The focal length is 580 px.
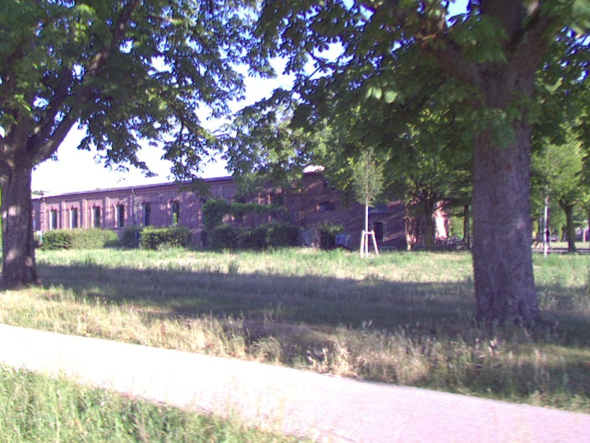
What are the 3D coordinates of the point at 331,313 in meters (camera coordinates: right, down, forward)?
(0.45, 1.17, 7.78)

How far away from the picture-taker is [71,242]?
155 feet

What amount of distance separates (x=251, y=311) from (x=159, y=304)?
1.70 metres

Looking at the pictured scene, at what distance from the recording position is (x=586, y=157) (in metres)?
10.4

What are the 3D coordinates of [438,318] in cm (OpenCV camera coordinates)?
(164, 112, 727)

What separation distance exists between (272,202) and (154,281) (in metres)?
32.3

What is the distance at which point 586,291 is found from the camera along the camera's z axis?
10.2 m

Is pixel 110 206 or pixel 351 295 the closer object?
pixel 351 295

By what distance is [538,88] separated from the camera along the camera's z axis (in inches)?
273

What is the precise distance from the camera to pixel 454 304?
8893 millimetres

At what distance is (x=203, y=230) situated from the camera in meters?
48.8

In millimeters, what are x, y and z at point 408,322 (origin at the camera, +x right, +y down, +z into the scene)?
(1274, 1144, 7092)

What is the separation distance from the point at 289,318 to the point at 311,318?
30 centimetres

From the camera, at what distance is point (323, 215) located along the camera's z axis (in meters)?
51.6

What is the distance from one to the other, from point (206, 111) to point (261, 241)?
22.5 meters

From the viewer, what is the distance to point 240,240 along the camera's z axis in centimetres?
3840

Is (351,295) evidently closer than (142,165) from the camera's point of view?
Yes

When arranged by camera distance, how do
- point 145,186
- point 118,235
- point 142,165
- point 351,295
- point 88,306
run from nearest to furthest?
point 88,306 < point 351,295 < point 142,165 < point 118,235 < point 145,186

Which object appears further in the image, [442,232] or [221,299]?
[442,232]

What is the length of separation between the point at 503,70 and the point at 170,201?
2212 inches

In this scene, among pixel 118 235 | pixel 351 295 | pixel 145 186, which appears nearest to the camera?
pixel 351 295

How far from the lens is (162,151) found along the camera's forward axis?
1485 centimetres

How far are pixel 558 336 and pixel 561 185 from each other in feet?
67.1
